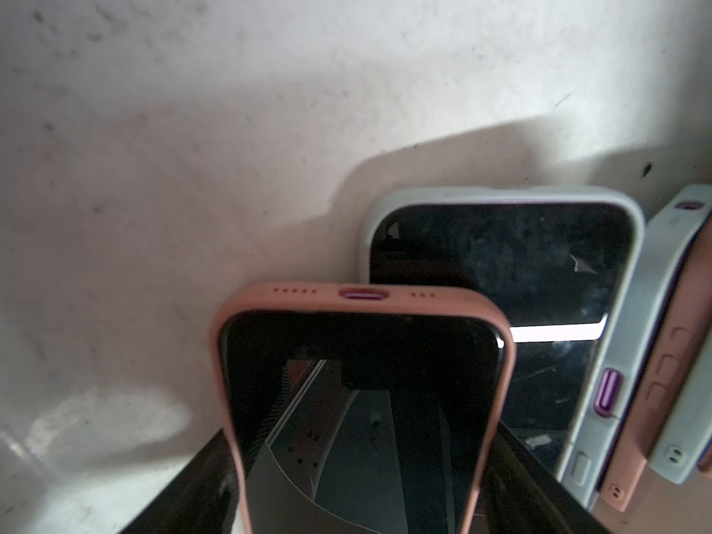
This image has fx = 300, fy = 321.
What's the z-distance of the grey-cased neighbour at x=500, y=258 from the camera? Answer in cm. Its depth is about 7.9 centimeters.
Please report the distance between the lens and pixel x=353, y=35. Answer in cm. About 6.2 centimeters.
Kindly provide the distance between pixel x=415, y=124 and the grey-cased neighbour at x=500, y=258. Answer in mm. That's roughly 39 millimeters.
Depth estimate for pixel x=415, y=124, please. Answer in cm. Looks like 7.4 centimeters.
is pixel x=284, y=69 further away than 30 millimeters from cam Yes.
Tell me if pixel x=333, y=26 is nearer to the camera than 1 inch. No.
